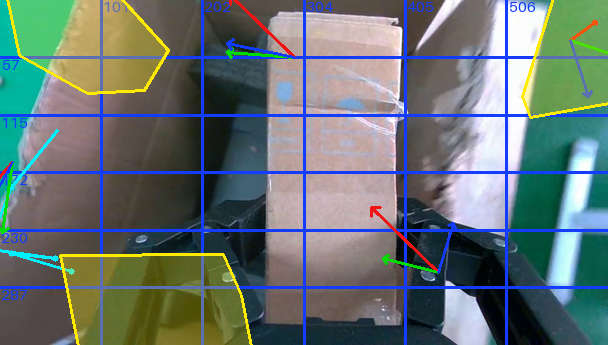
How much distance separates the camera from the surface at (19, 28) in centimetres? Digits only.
48.0
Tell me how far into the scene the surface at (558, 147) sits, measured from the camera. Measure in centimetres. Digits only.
48.2
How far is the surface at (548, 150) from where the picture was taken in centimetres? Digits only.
48.2
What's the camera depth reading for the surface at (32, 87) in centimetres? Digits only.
47.4
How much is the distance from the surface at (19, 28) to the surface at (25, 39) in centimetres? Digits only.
2.0
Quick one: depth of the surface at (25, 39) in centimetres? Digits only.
47.9
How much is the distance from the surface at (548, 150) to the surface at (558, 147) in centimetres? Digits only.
1.6
